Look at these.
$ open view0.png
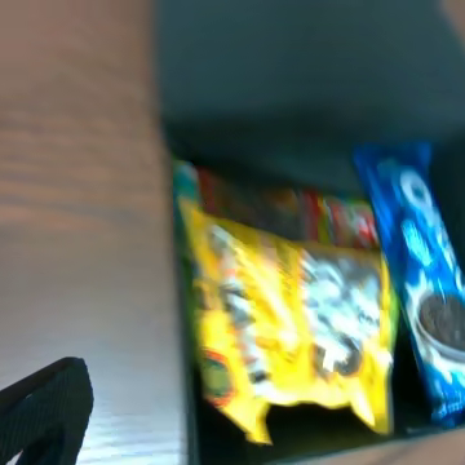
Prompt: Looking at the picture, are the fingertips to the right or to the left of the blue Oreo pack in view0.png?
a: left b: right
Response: a

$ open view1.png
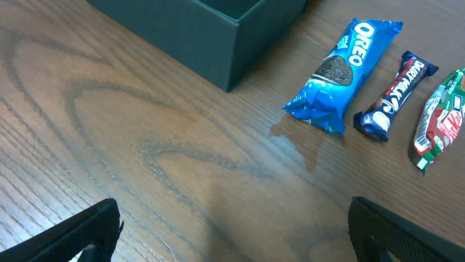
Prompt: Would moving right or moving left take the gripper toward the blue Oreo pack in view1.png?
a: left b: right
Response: b

